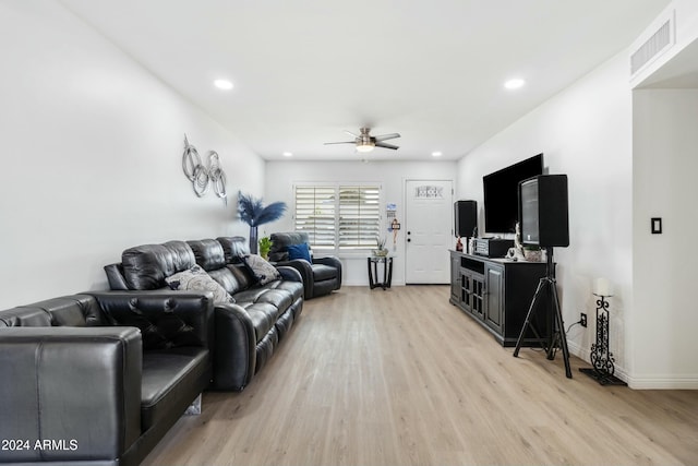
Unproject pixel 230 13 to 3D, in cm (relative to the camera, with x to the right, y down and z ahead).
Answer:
(-76, -140, 225)

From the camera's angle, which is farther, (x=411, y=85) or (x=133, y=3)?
(x=411, y=85)

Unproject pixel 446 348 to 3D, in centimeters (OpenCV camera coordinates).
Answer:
(95, 112, 341)

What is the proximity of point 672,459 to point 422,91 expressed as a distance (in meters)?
3.22

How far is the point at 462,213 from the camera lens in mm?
5434

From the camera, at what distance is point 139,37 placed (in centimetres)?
255

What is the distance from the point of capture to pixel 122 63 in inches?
108

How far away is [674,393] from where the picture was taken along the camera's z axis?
8.21ft

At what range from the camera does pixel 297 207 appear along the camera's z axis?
7.07 metres

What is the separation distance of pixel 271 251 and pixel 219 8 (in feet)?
13.2

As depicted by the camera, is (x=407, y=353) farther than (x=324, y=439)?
Yes

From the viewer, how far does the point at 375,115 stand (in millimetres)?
4215

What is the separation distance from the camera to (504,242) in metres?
4.10

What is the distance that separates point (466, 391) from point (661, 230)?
184cm

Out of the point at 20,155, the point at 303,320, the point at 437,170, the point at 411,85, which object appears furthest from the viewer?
the point at 437,170

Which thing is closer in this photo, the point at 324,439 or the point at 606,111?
the point at 324,439

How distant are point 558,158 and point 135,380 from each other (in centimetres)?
386

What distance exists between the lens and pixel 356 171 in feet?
23.2

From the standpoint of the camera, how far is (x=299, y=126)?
4.68 meters

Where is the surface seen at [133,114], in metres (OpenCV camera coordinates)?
(-1.77, -0.98, 2.89)

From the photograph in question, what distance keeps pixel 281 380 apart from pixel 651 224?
2.97m

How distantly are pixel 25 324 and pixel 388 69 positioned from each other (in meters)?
2.94

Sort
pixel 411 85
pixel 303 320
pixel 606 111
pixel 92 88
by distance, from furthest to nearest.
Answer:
pixel 303 320, pixel 411 85, pixel 606 111, pixel 92 88
